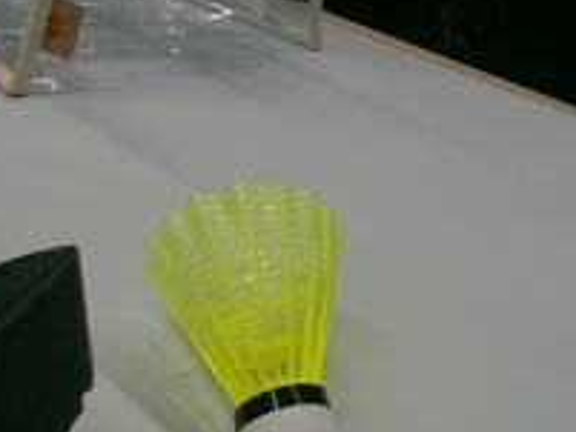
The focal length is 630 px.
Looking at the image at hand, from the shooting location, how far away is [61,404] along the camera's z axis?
0.082 m

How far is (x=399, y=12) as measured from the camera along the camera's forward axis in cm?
186.0

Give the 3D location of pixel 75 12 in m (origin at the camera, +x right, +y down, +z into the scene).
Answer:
(-0.117, -0.114, 0.361)

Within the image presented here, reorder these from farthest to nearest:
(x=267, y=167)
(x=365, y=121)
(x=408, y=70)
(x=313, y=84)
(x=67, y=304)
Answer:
(x=408, y=70)
(x=313, y=84)
(x=365, y=121)
(x=267, y=167)
(x=67, y=304)

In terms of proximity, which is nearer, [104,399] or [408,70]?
[104,399]

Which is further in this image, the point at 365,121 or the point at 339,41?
the point at 339,41

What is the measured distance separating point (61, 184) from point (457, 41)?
1859mm

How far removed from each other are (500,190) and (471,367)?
14.8cm

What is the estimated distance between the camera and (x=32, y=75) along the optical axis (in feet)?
1.203

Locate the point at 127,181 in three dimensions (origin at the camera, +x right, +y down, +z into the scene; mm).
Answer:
(-74, -16, 298)

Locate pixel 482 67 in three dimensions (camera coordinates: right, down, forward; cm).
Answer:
(64.0, -48.7, 200.2)

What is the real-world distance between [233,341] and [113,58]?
1.049ft

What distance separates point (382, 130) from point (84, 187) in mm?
185

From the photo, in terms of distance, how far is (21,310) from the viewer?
0.073m

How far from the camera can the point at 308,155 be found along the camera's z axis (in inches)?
13.59

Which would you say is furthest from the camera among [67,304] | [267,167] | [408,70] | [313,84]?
[408,70]

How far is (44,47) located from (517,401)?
0.311 metres

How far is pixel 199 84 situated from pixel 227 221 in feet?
0.836

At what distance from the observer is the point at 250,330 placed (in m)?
0.170

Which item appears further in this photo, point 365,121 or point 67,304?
point 365,121

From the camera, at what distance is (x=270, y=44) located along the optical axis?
1.676ft

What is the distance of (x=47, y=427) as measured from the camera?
0.078 metres

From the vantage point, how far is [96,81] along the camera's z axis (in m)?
0.399
